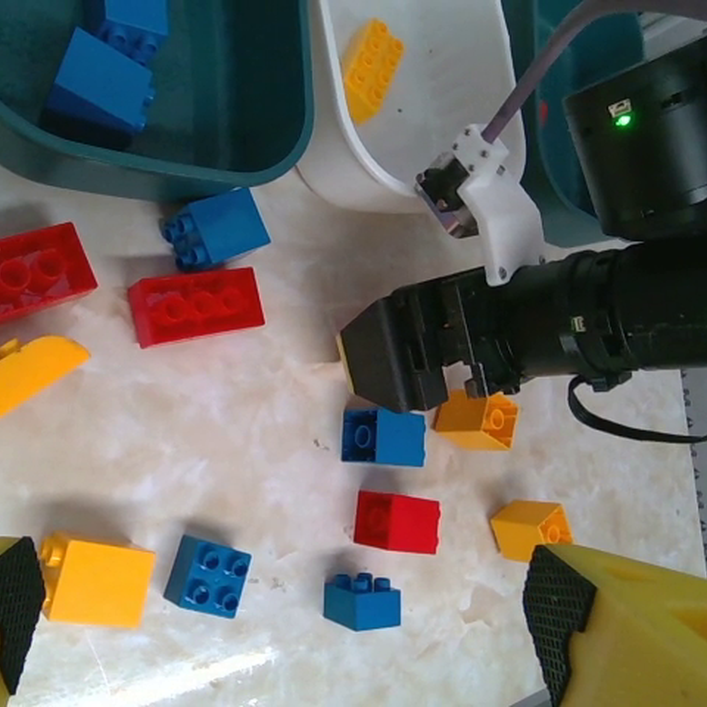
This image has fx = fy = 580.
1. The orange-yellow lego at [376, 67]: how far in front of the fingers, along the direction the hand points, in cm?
35.8 cm.
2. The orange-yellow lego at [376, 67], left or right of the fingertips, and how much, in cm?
Right by 6.1 cm.
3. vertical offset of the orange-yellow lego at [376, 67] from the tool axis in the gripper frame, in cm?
Up by 7.8 cm.
